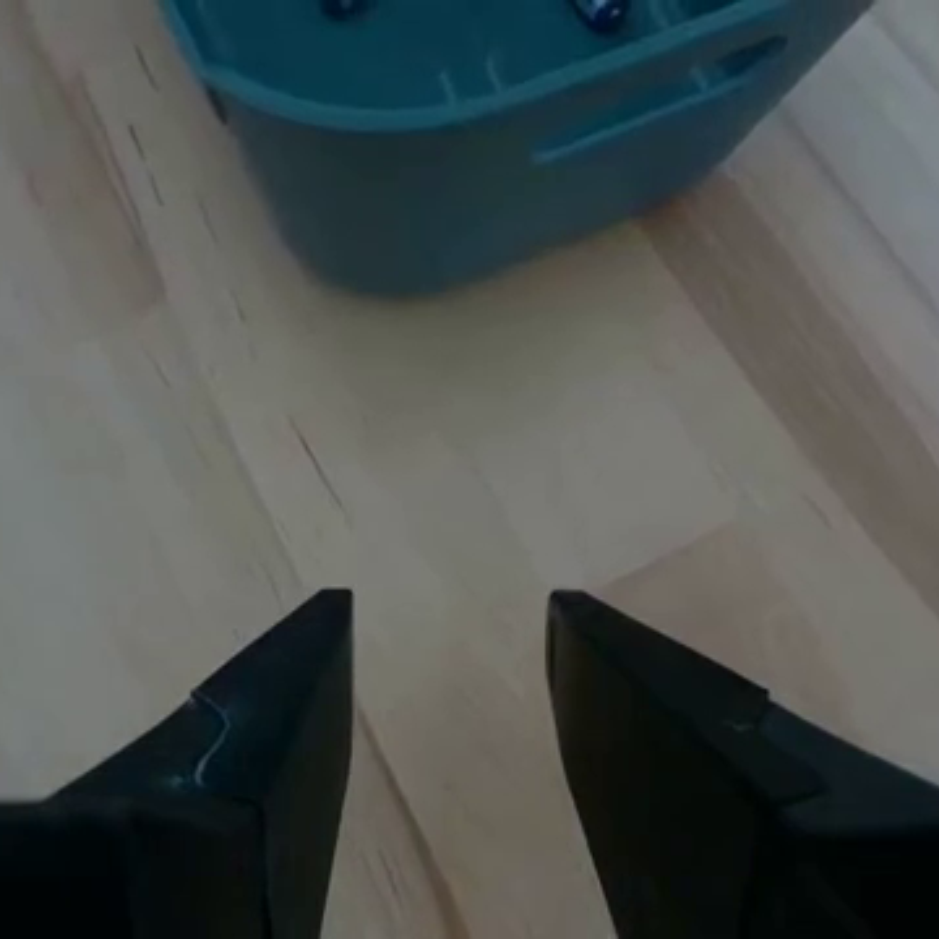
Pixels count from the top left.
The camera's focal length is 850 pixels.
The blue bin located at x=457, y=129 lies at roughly 12 cm from the camera.
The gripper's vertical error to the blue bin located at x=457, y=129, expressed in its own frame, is 6 cm up.
